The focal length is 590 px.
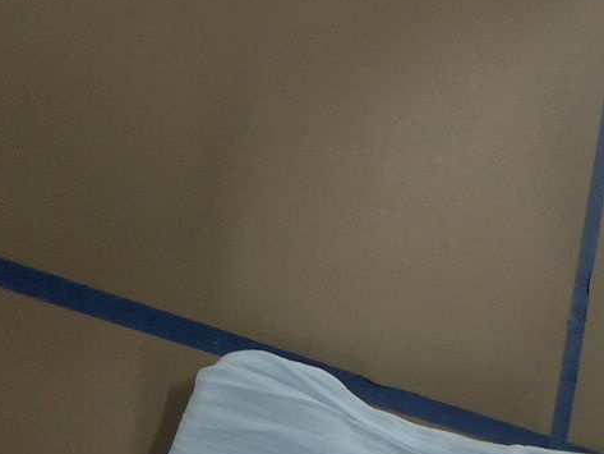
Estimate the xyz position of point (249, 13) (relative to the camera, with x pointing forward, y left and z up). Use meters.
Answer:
(0.272, 0.023, 0.095)

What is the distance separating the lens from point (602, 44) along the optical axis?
0.33 meters

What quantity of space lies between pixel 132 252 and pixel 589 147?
23.7 centimetres

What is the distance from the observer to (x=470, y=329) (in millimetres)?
270

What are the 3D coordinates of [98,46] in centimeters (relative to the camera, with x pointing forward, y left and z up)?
(25.1, 8.2, 7.3)

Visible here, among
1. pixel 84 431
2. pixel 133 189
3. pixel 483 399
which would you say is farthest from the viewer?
pixel 483 399

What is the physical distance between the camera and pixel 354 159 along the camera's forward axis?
0.27 m

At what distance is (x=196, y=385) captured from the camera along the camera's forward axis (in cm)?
22.0

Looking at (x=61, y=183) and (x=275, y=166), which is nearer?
(x=61, y=183)

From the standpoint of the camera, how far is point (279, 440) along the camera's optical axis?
21.9 centimetres

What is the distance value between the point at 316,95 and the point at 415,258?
87mm

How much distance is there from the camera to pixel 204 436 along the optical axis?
0.706 ft

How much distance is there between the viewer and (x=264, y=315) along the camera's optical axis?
246mm

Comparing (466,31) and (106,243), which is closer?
(106,243)

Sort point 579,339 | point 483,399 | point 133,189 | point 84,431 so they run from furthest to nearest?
1. point 579,339
2. point 483,399
3. point 133,189
4. point 84,431

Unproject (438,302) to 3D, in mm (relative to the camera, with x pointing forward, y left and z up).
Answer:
(268, -63, -35)

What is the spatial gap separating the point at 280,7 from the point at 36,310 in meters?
0.17

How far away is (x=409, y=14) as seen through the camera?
296 millimetres

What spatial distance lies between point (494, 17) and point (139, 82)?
7.23 inches

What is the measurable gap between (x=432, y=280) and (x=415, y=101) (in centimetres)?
8.7

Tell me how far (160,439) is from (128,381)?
0.082 feet

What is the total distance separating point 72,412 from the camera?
22.0cm

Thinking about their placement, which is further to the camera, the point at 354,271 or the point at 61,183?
the point at 354,271
